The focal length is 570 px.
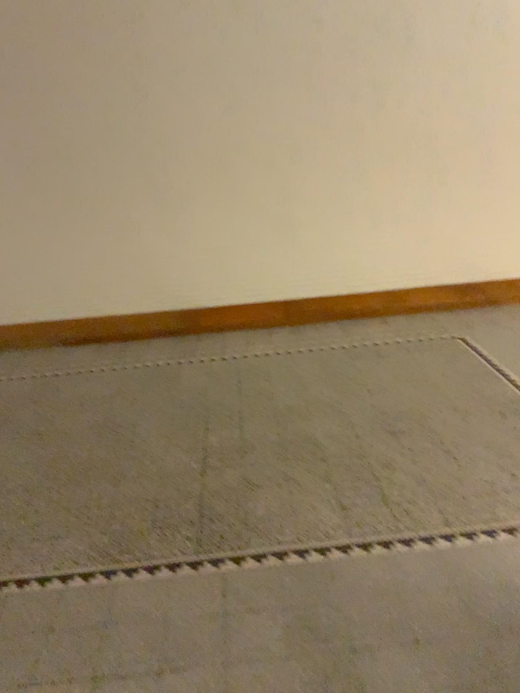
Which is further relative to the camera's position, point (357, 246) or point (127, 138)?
point (357, 246)

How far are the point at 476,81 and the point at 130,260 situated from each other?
2926 mm

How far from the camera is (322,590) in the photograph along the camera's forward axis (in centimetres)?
204

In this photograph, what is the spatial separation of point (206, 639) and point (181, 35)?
3.80 meters

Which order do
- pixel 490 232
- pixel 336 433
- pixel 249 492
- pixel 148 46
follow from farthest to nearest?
1. pixel 490 232
2. pixel 148 46
3. pixel 336 433
4. pixel 249 492

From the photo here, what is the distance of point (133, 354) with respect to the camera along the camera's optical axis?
4.52 metres

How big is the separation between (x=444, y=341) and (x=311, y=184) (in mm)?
1557

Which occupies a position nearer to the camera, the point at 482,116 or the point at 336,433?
the point at 336,433

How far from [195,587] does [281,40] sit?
364 centimetres

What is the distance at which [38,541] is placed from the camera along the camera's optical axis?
243 centimetres

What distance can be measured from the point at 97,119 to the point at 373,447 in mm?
3051

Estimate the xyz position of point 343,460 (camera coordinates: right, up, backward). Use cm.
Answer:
(42, -60, -285)

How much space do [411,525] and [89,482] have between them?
1.54 m

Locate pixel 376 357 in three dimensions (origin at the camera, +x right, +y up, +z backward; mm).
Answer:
(834, -131, -4074)

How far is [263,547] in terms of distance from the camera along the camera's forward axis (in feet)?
7.48

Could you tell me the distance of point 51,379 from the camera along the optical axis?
13.6 feet

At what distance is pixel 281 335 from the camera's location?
4.64 m

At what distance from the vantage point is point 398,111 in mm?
4262

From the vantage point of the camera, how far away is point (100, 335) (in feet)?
15.5

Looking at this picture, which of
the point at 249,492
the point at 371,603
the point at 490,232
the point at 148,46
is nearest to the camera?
the point at 371,603

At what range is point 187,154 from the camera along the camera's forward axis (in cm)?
430

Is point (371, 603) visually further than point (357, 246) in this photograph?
No

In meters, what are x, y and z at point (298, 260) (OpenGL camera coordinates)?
(0.31, 0.64, -4.62)
